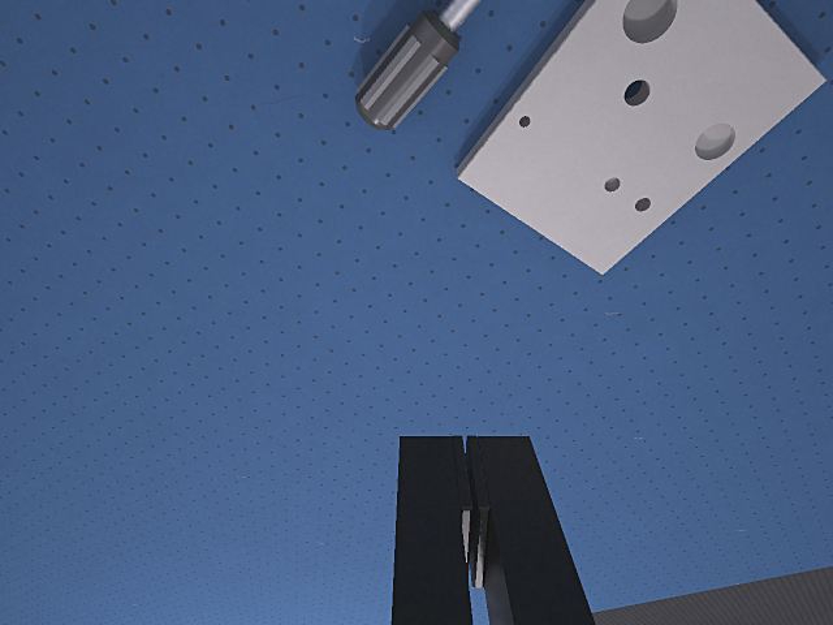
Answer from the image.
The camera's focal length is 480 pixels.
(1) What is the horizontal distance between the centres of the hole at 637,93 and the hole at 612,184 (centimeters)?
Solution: 4
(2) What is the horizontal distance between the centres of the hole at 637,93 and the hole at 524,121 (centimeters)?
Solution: 5
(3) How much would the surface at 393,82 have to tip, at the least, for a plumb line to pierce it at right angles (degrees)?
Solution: 7
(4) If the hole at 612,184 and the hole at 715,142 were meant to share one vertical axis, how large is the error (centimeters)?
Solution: 4
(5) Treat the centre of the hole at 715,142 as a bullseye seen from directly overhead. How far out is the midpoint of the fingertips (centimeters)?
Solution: 12
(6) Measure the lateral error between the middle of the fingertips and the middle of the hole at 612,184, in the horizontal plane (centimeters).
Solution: 8
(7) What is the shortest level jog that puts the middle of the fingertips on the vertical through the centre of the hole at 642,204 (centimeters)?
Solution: 10
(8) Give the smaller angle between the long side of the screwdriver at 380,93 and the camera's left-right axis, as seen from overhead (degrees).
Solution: 48
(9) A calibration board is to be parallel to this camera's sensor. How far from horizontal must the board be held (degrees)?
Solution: 40
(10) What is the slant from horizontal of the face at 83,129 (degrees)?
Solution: 0
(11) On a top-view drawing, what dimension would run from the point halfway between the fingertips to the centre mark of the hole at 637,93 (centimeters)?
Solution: 8
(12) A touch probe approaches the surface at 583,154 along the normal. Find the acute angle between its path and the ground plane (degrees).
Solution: 90
